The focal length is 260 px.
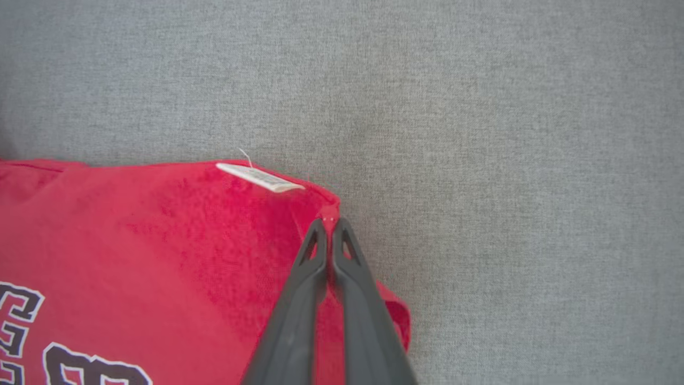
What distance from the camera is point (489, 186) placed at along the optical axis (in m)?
0.137

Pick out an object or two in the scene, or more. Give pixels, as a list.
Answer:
- small white tag (258, 177)

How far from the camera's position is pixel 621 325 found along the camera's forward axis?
134 mm

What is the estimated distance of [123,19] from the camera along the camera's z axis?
15.7 cm

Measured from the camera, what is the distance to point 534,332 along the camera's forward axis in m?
0.136

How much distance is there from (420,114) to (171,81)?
0.469 feet

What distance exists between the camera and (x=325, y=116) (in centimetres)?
14.3

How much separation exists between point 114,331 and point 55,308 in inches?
1.63

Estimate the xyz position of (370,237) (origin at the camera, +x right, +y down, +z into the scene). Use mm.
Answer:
(15, 24, 139)

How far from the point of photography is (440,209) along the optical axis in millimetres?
138

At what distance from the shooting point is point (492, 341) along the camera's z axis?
5.40 inches

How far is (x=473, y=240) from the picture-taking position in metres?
0.137

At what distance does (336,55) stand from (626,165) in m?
0.168

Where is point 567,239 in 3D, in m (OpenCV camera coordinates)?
(0.119, 0.026, 0.135)

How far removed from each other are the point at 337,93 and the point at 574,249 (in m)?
0.150
